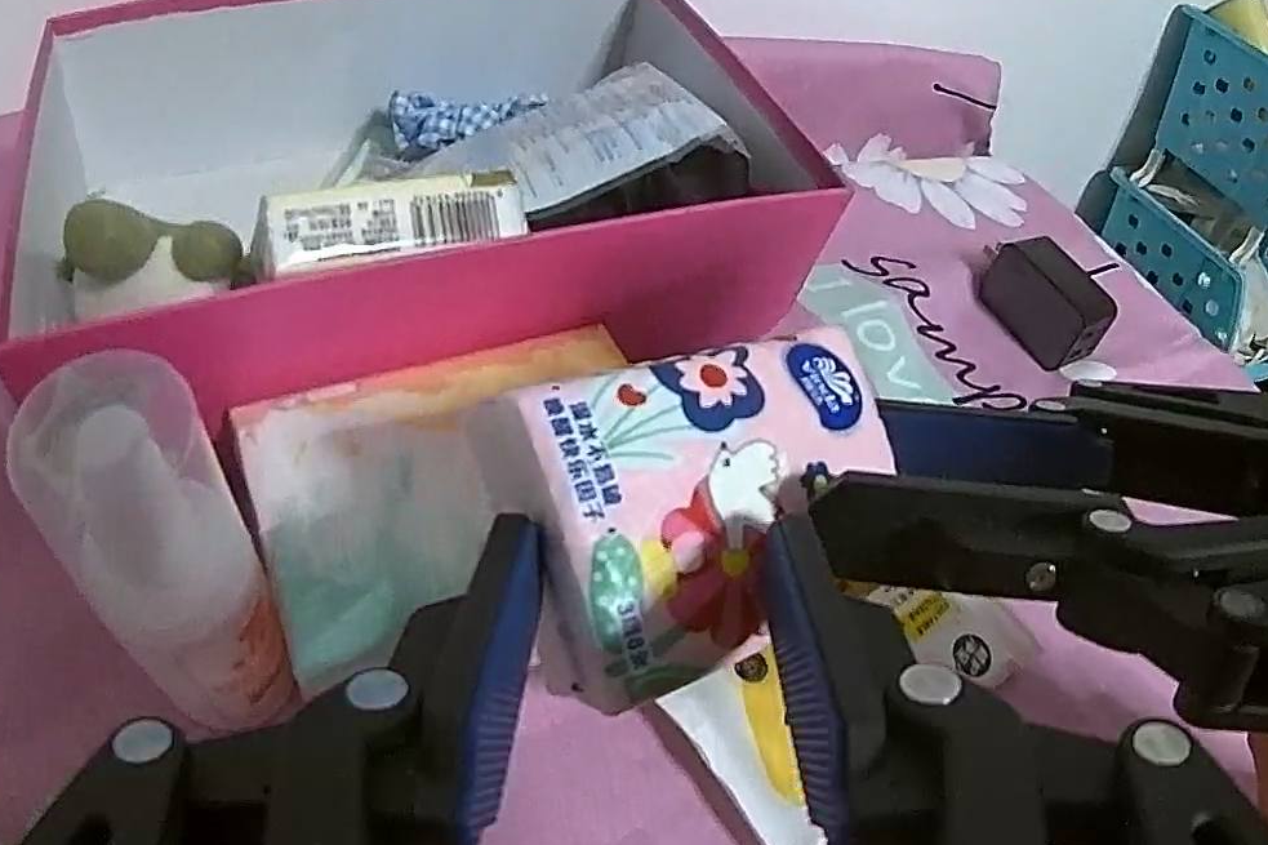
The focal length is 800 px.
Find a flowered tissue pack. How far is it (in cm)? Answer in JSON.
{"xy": [684, 508], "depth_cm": 11.9}
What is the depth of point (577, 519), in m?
0.112
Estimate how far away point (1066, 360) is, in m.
0.373
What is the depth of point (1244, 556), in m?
0.090
